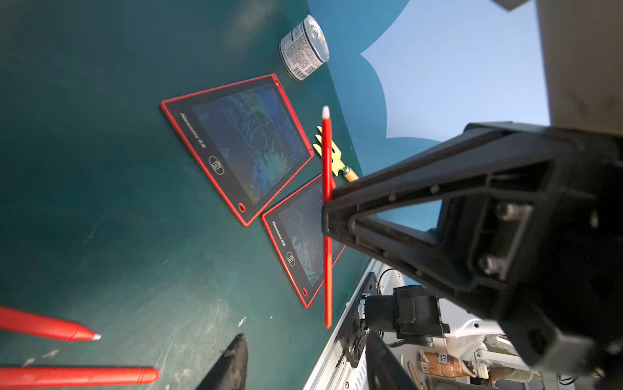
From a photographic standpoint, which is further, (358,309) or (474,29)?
(474,29)

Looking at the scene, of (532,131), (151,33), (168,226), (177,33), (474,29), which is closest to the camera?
(532,131)

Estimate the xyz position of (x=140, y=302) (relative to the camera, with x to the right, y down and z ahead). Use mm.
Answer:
(-127, 64, 167)

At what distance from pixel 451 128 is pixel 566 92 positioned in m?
0.54

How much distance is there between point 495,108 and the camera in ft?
1.57

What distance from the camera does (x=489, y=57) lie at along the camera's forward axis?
0.46 m

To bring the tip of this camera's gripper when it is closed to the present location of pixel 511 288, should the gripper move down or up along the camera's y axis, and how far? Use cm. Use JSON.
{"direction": "up", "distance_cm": 2.5}

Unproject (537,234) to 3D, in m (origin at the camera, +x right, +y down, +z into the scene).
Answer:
(0.073, 0.006, 0.069)

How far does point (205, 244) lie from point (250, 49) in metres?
0.28

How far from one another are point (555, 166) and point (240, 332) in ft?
0.82

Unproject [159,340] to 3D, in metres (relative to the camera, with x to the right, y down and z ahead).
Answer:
(-0.116, 0.093, 0.171)

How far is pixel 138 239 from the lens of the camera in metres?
0.17

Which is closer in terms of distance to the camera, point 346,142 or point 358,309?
point 358,309

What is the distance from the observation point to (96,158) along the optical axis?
16.2cm

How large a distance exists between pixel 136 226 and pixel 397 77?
23.64 inches

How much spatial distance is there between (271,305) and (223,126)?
208mm

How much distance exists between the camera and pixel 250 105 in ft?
0.98

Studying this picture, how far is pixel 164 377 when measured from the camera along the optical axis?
16.9cm

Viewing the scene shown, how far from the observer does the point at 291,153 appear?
357mm

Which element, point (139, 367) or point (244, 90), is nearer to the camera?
point (139, 367)

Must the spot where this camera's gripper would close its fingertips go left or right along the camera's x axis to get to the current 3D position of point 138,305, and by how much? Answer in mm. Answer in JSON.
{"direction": "left", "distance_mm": 128}

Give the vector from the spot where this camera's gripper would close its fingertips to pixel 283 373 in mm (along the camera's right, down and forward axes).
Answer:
(-28, 128, 165)

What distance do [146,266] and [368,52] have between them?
61.7 centimetres

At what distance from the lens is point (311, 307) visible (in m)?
0.32

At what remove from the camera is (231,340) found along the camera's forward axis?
21.7 centimetres

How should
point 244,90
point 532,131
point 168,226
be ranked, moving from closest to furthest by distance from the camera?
point 532,131 < point 168,226 < point 244,90

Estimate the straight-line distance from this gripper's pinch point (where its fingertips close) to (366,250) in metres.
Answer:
0.04
